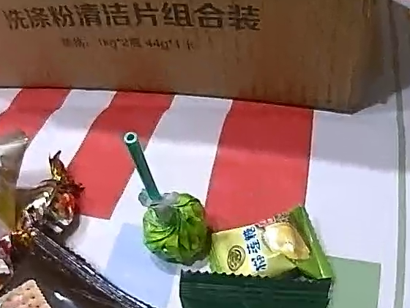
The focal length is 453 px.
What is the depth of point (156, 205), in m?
0.15
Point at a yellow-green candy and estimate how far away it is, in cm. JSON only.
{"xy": [269, 246], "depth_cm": 15.9}
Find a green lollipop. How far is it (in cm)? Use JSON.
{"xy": [178, 228], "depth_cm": 16.0}
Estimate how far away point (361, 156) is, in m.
0.20
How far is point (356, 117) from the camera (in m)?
0.21
